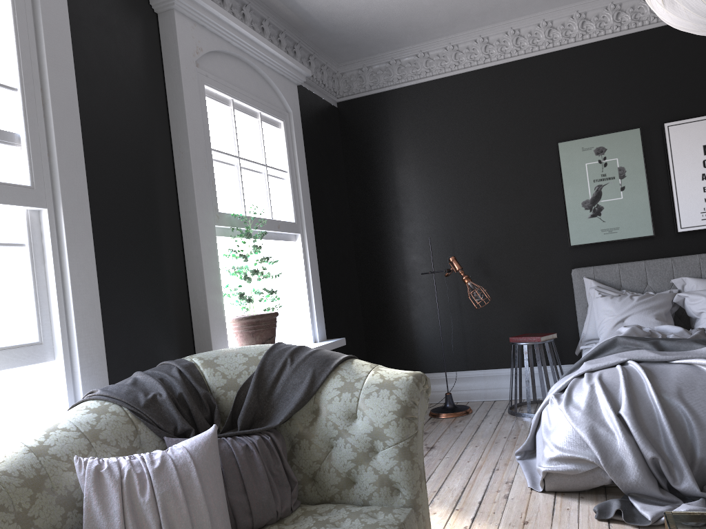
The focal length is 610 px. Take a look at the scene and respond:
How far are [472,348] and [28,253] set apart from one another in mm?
4769

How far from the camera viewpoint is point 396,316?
22.6 feet

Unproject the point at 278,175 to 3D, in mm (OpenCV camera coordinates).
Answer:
(-644, -874, 5260)

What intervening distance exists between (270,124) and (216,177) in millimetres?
1112

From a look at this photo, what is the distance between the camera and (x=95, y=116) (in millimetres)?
3411

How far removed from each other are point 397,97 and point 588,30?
2.04 meters

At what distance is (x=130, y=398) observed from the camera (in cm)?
253

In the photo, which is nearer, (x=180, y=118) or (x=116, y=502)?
(x=116, y=502)

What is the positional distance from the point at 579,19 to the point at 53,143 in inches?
205

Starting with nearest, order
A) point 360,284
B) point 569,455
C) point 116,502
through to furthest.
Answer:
point 116,502
point 569,455
point 360,284

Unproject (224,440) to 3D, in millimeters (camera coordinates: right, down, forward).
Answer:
(-535, 683, 2545)

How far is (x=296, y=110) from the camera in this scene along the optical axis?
222 inches

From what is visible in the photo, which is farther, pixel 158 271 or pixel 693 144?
pixel 693 144

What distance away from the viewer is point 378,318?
6961 mm

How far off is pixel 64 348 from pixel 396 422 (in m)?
1.60

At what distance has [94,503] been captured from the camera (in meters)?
2.03

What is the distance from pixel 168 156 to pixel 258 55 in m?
1.48

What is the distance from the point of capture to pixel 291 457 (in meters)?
2.78

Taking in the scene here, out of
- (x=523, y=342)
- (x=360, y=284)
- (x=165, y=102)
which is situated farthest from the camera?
(x=360, y=284)

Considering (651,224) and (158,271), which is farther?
(651,224)

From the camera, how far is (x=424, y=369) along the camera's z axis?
22.3 feet

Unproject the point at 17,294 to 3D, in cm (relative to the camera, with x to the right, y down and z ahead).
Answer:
(-152, 8, 278)

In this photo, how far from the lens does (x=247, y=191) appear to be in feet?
15.5
